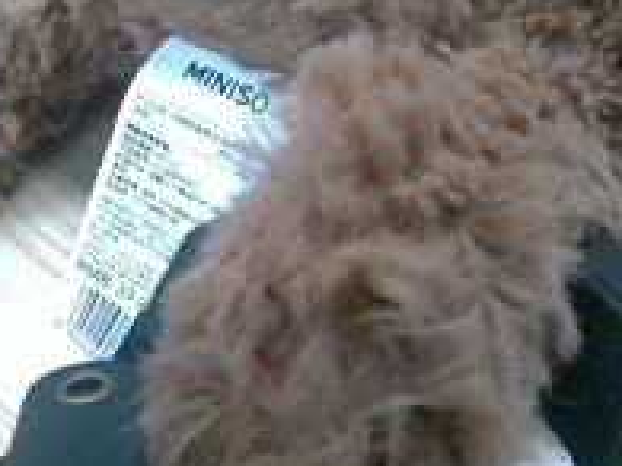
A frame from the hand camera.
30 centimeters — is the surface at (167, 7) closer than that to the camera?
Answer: yep
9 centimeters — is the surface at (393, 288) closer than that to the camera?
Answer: yep
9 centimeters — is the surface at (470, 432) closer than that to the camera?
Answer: yep
